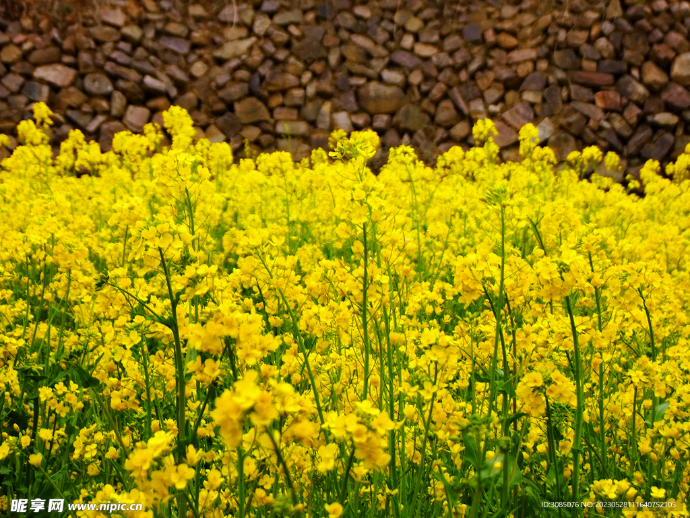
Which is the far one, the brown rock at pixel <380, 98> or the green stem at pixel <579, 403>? The brown rock
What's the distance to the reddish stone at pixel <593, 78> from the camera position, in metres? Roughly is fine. 3.60 metres
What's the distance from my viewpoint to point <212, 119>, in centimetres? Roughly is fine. 370 centimetres
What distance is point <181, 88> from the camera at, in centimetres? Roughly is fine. 372 centimetres
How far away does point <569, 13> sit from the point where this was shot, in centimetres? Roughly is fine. 368 centimetres
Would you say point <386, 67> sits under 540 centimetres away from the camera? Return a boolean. True
